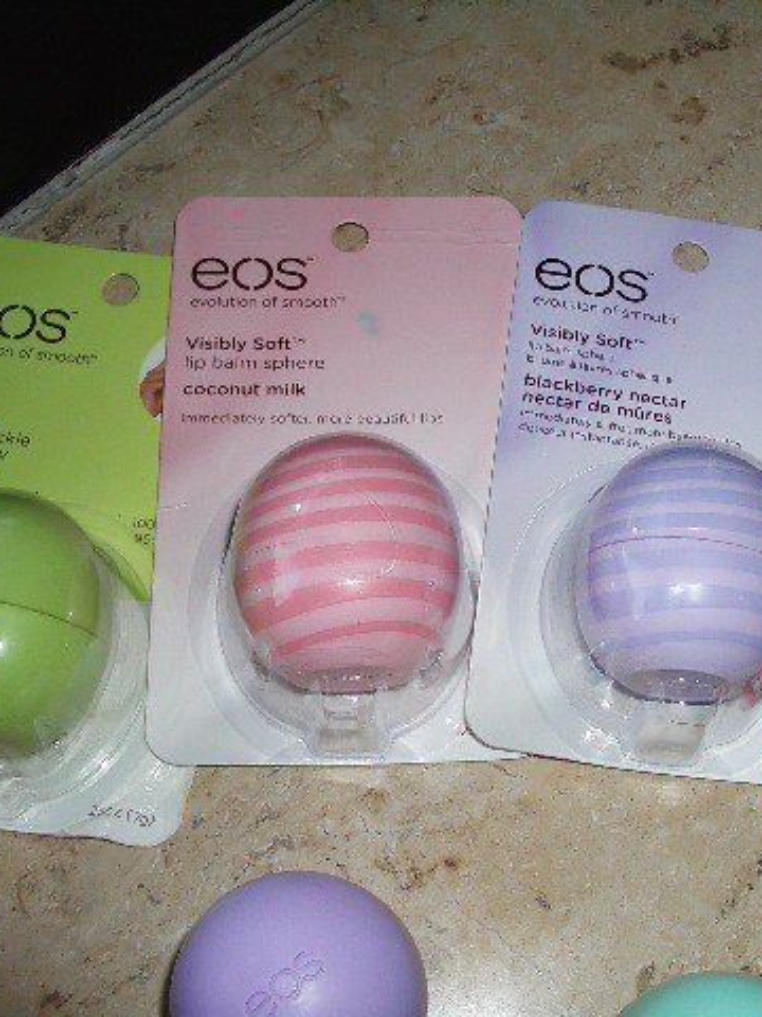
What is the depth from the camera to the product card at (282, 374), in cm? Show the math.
Edge pixels: (342, 196), (306, 763)
Physical size across the line of sight ≈ 10.5 cm
Size in the image = √((342 − 306)² + (763 − 196)²) = 568 px
Focal length ≈ 1370 px
Distance from the camera = focal length × physical size / size in the image = 1370 × 10.5 / 568 = 25.3 cm
